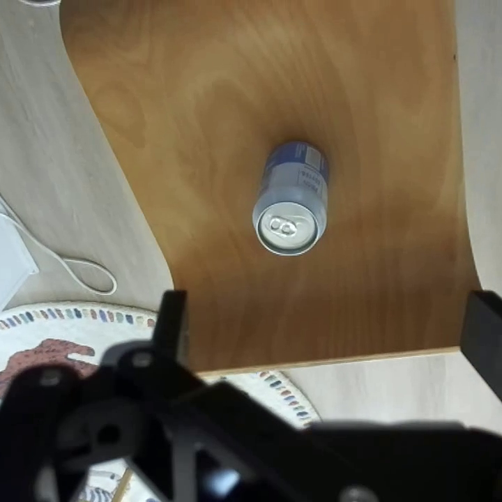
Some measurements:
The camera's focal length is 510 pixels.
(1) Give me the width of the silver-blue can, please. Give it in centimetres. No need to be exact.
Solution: 7
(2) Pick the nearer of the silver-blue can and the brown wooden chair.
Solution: silver-blue can
